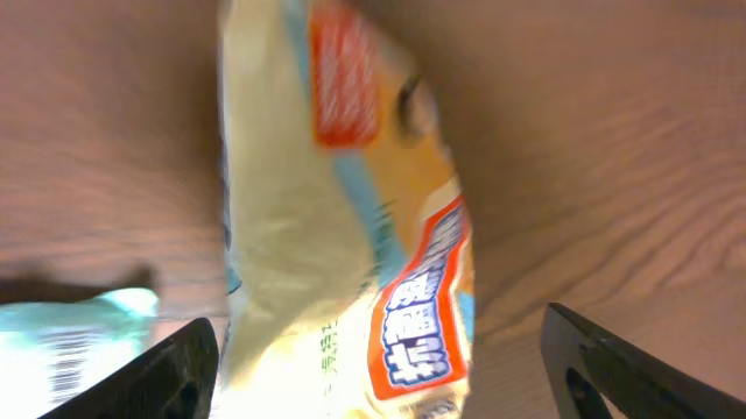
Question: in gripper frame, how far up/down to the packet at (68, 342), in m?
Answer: The up/down offset of the packet at (68, 342) from the tool axis, in the gripper's own frame, is 0.039 m down.

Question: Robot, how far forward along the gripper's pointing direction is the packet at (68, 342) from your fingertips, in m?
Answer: Moving straight along its axis, the tool tip reaches the level of the packet at (68, 342) after 0.040 m.

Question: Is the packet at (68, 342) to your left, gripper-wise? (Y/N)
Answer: Y

